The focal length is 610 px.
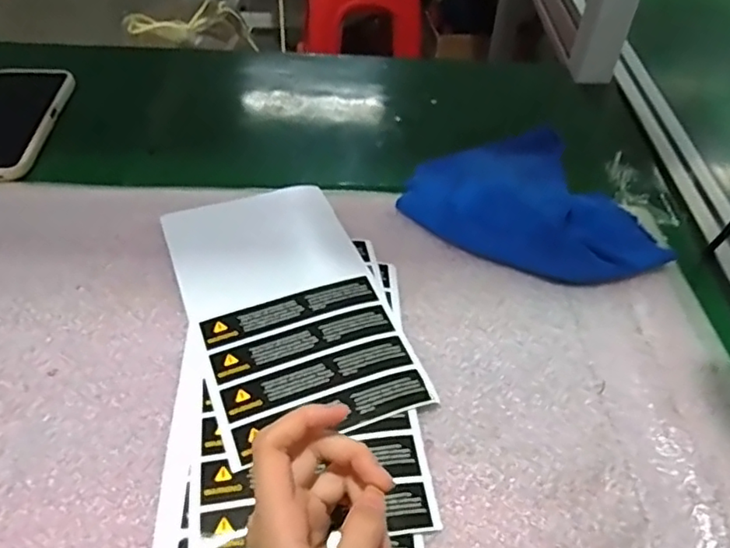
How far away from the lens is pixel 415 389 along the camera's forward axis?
377 mm

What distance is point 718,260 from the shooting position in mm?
488

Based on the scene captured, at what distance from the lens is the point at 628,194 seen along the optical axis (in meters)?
0.543

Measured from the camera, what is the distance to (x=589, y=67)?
2.144 feet

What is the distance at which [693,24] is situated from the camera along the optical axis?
171.5cm

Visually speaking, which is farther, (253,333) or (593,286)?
(593,286)

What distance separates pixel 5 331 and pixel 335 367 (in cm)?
22.1

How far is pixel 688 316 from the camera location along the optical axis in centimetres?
43.5

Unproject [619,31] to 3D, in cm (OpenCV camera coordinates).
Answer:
(26.5, -25.2, 63.1)

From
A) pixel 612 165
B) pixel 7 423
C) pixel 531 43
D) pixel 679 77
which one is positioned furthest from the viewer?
pixel 679 77

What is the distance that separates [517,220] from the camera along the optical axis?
0.469 metres

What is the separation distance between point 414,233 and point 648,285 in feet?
0.586

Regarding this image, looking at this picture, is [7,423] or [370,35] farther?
[370,35]

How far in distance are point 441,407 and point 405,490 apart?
0.061 meters

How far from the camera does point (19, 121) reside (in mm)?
594

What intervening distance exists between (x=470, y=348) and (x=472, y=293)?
0.049 m

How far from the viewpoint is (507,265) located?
1.520ft

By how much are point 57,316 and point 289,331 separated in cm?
16.0

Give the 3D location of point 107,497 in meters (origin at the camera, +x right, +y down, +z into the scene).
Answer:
(-0.138, 0.120, 0.326)

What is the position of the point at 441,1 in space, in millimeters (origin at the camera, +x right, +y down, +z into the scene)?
(234, -829, 1853)

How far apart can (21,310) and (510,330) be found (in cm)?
33.4

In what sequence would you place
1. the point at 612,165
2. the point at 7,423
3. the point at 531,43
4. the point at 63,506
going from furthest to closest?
the point at 531,43
the point at 612,165
the point at 7,423
the point at 63,506

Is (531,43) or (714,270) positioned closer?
(714,270)
